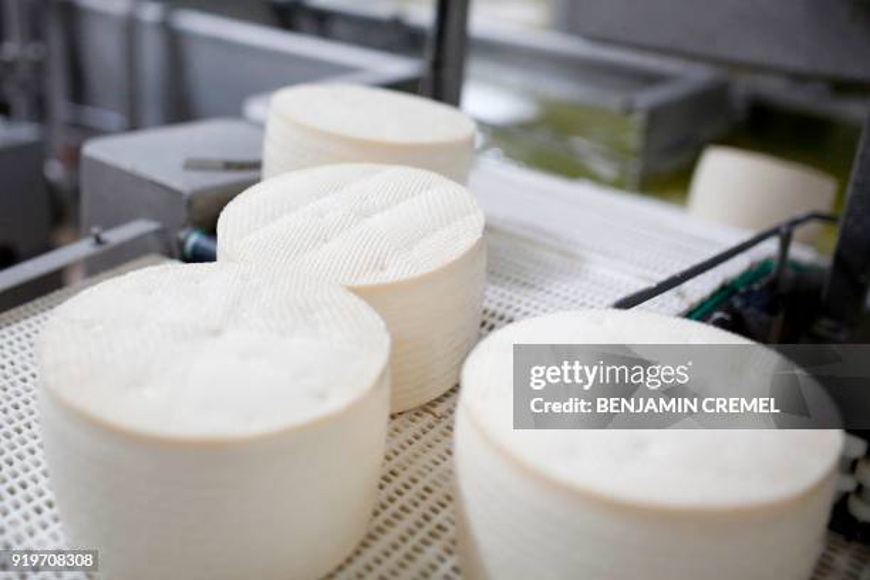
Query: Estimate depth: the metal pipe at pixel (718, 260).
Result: Roughly 1.037 m
